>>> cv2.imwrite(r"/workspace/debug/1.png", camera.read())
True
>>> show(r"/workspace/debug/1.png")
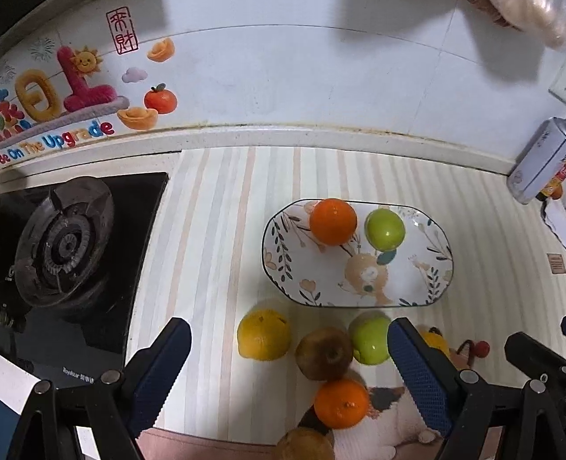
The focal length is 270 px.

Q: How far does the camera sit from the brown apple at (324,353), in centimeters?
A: 26cm
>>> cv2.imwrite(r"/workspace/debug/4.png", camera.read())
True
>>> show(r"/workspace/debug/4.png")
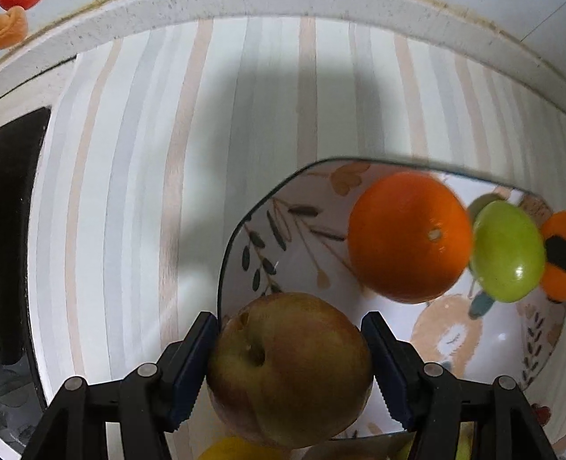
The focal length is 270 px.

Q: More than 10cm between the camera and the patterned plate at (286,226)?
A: yep
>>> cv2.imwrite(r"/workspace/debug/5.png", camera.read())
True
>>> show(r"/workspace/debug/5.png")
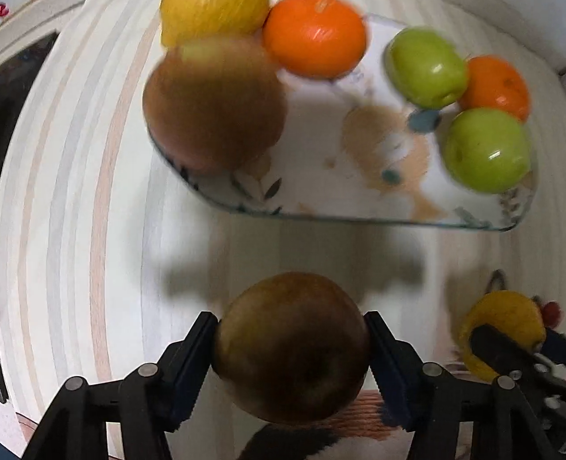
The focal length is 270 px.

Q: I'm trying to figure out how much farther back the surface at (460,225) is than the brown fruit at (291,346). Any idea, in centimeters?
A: 5cm
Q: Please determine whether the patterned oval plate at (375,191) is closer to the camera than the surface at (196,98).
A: nope
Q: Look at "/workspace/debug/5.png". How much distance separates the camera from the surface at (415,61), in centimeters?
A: 12cm
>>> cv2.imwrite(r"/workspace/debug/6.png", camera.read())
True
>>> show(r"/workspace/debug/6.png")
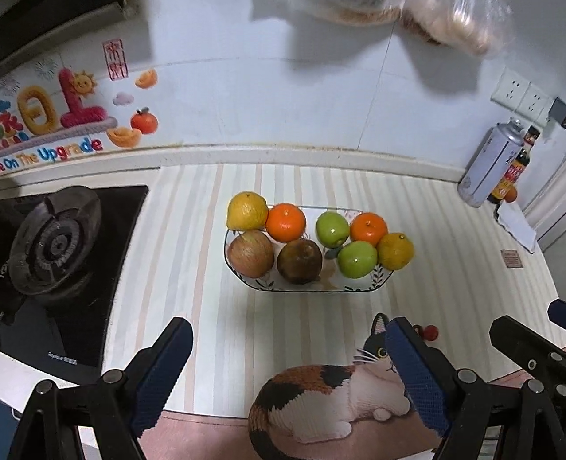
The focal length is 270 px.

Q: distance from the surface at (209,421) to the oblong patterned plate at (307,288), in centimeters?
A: 24cm
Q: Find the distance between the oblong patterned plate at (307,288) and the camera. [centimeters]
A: 39cm
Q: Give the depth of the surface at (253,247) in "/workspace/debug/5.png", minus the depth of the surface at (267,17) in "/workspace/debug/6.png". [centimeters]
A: -18cm
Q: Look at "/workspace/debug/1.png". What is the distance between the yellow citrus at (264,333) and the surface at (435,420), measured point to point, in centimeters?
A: 23cm
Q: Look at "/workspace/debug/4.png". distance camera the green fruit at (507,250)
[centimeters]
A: 11cm
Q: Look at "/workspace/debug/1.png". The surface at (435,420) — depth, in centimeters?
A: 6cm
